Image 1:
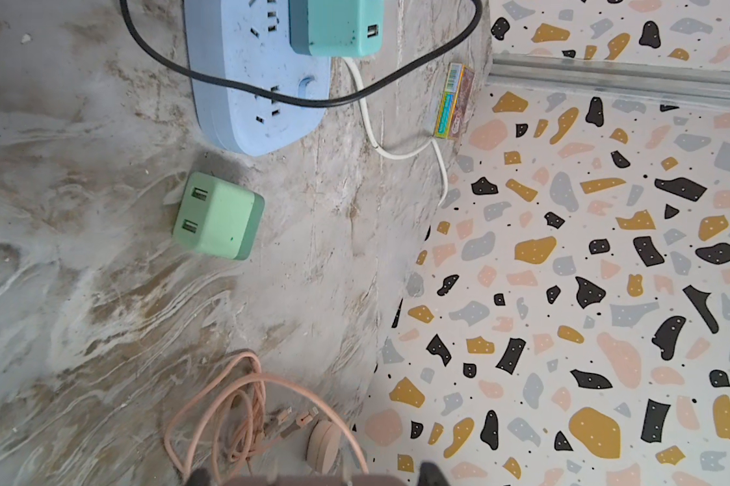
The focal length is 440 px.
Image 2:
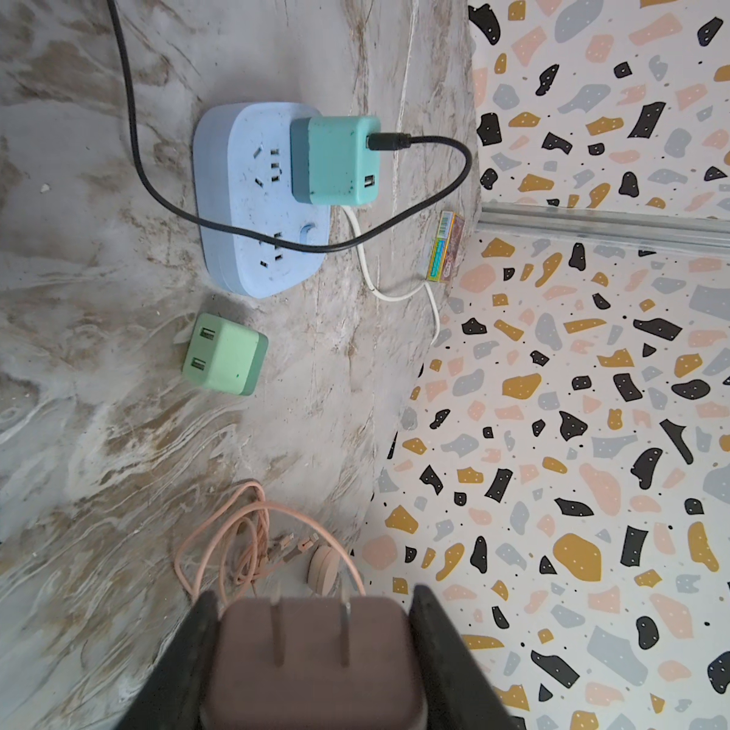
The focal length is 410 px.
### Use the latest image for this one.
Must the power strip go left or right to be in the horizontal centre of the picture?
Right

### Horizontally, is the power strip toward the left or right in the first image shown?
Left

